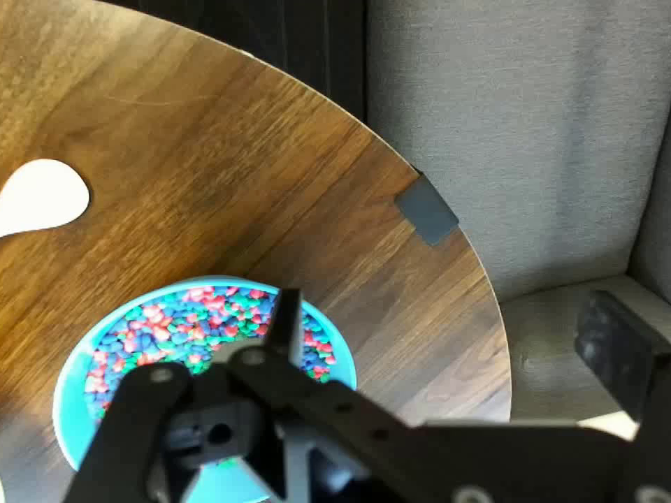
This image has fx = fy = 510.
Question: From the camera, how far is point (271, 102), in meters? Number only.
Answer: 0.306

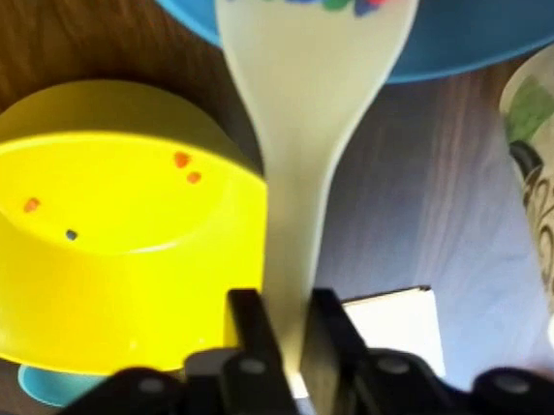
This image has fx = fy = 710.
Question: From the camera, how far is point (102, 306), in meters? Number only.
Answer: 0.371

